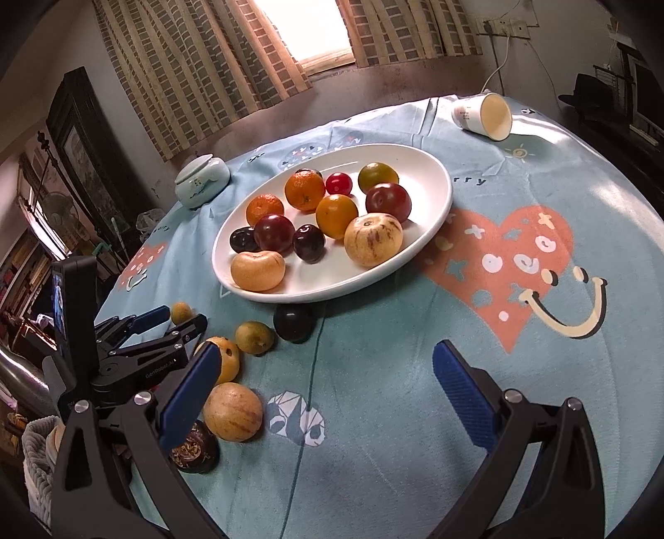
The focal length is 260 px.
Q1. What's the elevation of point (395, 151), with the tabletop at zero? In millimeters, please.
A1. 22 millimetres

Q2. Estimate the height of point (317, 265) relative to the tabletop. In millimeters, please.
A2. 0 millimetres

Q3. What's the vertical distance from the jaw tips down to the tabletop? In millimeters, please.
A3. 39 millimetres

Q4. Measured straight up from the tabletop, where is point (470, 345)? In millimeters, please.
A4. 0 millimetres

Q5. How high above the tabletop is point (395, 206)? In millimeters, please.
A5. 29 millimetres

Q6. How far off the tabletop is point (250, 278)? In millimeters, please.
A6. 34 millimetres

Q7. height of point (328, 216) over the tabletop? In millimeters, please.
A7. 35 millimetres

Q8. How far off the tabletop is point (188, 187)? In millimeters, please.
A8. 47 millimetres

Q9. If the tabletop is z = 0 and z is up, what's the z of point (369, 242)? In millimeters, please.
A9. 35 millimetres

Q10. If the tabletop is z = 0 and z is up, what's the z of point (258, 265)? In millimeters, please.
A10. 37 millimetres

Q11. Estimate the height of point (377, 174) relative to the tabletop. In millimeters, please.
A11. 31 millimetres

